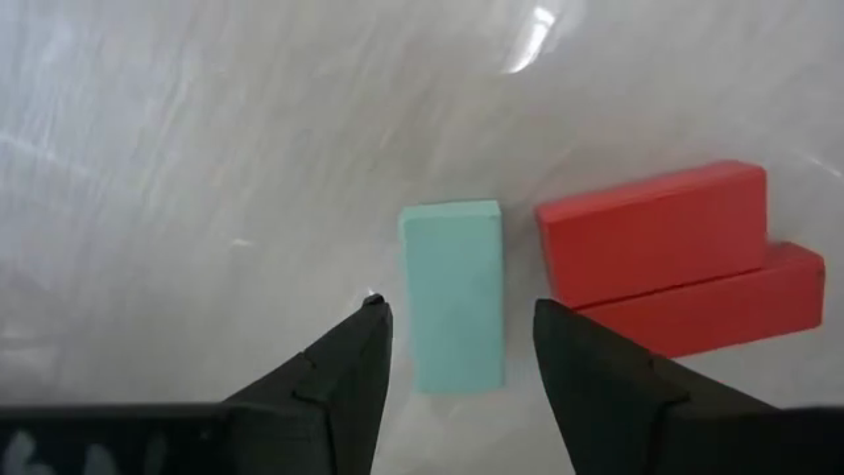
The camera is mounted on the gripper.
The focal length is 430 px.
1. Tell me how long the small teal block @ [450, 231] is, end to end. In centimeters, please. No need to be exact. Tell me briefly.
Roughly 6 centimeters at its longest.
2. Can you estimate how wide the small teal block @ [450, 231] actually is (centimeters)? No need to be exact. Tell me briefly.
About 3 centimeters.
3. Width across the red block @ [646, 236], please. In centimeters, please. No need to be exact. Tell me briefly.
roughly 3 centimeters
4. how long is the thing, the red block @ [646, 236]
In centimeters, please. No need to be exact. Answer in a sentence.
It's about 6 centimeters long.
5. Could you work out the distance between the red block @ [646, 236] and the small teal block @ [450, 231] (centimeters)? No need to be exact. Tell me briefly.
Best guess: 6 centimeters.
